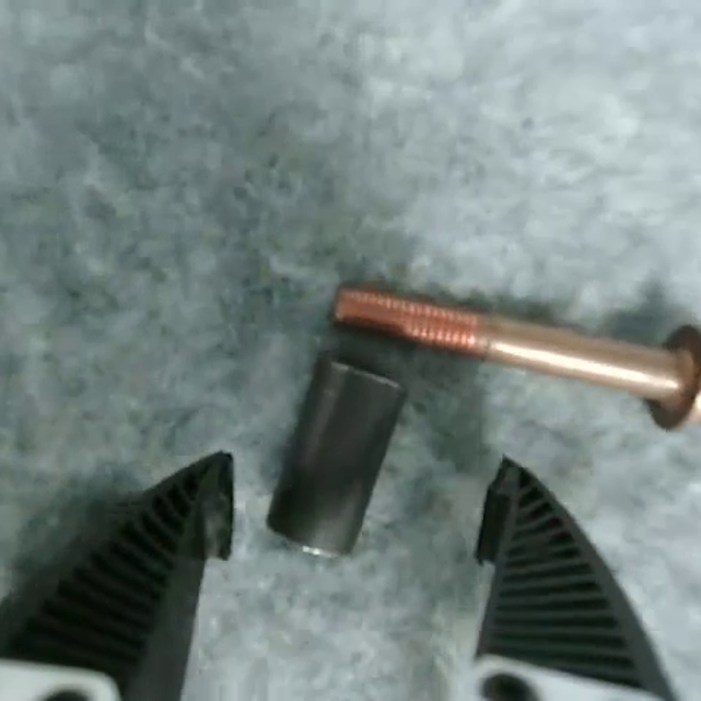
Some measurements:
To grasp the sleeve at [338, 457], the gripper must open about 2cm.
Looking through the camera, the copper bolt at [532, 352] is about 12cm away.
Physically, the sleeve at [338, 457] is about 3cm in length.
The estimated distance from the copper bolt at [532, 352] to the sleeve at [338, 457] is 4cm.
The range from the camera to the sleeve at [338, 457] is 12cm.
